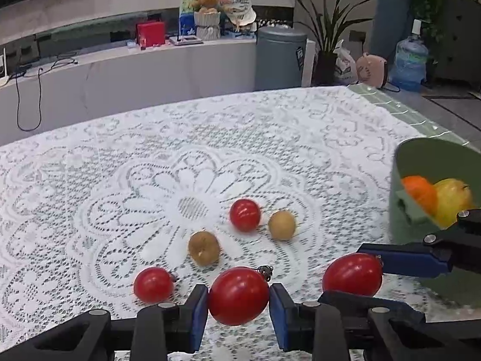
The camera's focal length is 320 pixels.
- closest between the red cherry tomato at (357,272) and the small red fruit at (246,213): red cherry tomato
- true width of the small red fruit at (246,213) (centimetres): 2.9
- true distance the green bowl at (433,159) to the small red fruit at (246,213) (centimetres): 22.0
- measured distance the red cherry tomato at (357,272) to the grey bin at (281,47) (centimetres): 147.3
